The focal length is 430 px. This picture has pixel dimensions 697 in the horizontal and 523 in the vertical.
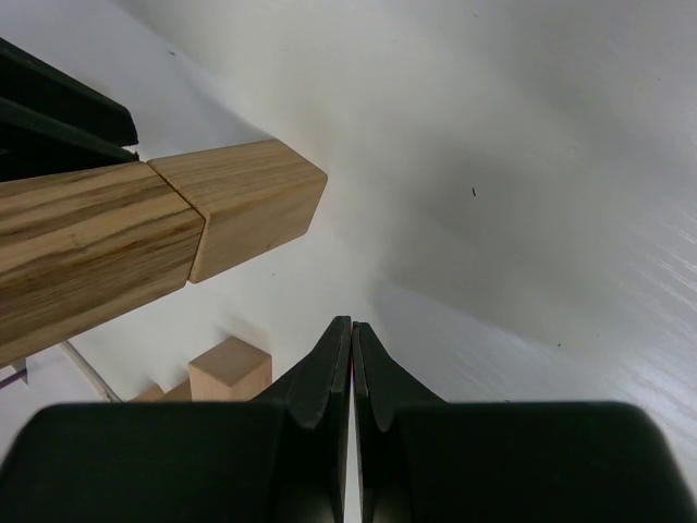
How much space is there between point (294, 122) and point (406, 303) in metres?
0.083

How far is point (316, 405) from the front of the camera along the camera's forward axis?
0.074m

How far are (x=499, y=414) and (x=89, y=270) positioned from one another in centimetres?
9.9

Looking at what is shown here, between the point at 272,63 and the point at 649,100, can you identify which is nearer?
the point at 649,100

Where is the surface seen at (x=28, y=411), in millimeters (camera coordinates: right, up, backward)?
(-374, -165, -484)

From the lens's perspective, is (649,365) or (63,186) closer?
(63,186)

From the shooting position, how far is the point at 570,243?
0.424 ft

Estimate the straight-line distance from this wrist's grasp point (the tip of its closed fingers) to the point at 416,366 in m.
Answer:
0.043

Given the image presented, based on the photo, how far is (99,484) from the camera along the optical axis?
0.098 ft

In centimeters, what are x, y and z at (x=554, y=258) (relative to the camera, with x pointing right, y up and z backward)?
(6.2, 0.2, -13.3)

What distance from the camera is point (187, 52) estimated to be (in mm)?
185

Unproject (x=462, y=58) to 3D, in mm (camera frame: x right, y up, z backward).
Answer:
(32, 63, -128)

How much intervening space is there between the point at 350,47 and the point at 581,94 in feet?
0.247

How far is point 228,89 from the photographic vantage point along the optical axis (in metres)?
0.180

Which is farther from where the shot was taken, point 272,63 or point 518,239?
point 272,63

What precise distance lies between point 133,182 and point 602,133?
130 mm

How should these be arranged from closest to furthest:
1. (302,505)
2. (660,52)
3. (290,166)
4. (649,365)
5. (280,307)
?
(302,505)
(660,52)
(649,365)
(290,166)
(280,307)

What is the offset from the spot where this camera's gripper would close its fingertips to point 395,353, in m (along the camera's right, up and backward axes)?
(0.019, -0.015, -0.031)

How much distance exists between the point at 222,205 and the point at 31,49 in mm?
221

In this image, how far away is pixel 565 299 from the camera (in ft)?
0.444

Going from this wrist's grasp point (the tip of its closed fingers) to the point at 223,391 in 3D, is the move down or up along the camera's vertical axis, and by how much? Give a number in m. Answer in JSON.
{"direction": "down", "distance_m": 0.039}

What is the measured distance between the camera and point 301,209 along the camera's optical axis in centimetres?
16.5

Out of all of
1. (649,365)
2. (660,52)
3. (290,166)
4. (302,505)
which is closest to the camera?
(302,505)

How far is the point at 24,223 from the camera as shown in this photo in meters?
0.094

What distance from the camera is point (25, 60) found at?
0.126 meters

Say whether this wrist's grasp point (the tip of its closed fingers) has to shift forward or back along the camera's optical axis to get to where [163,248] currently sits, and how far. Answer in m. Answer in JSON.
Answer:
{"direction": "back", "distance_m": 0.034}

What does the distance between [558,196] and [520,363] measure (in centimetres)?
6.0
